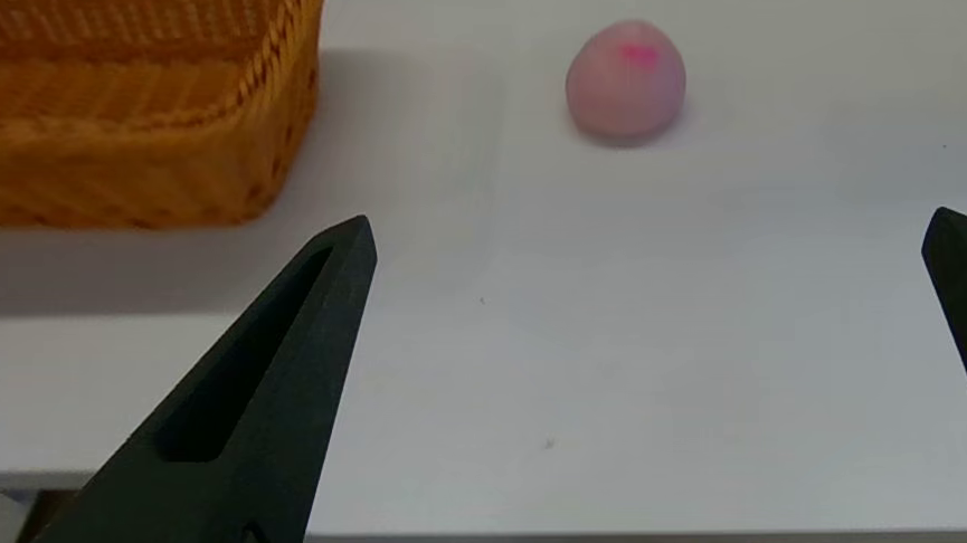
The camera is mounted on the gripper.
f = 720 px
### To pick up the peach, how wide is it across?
6.2cm

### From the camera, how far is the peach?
35.7cm

